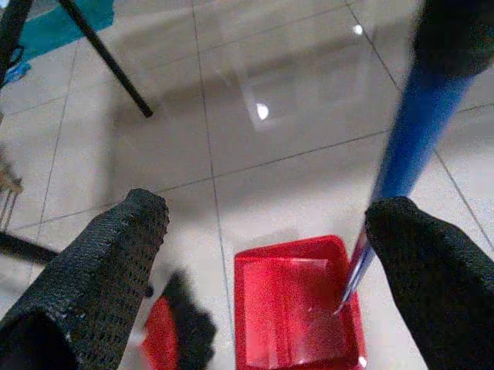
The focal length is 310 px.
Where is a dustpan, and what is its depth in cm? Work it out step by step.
Pixel: (289, 283)
Opposite edges: (234, 305), (358, 302)
Size in the image = sqrt((358 - 234)**2 + (305 - 302)**2) = 124 px
Real size ~ 26.8 cm
Depth = focal length * real size / size in the image = 310 * 26.8 / 124 = 67.0 cm
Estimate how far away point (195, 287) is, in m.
0.739
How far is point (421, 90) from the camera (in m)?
0.099
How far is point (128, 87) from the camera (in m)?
0.935
